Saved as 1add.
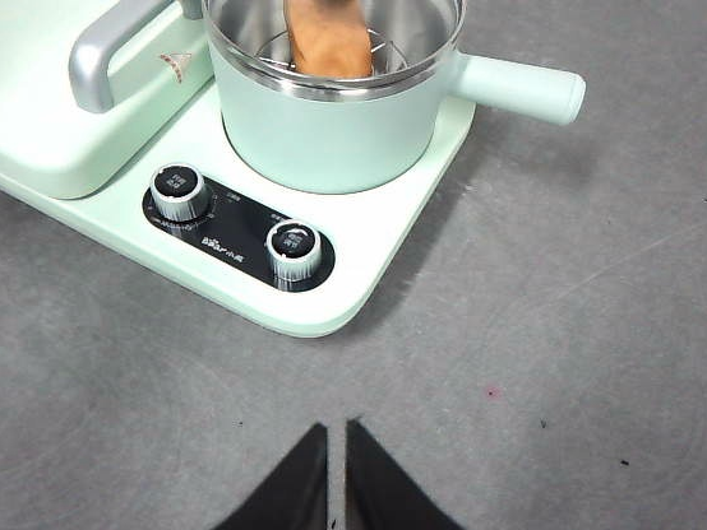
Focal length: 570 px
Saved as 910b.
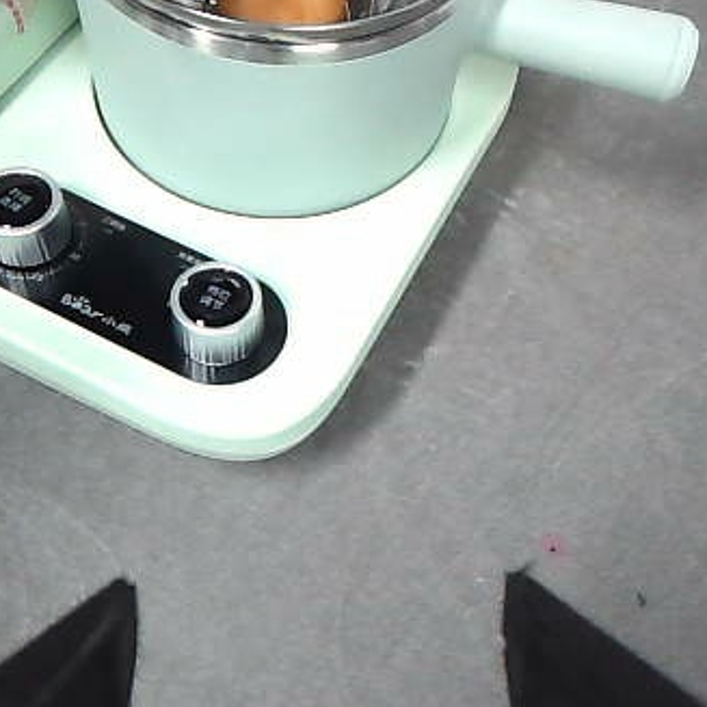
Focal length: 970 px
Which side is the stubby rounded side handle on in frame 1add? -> right
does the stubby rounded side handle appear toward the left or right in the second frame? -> right
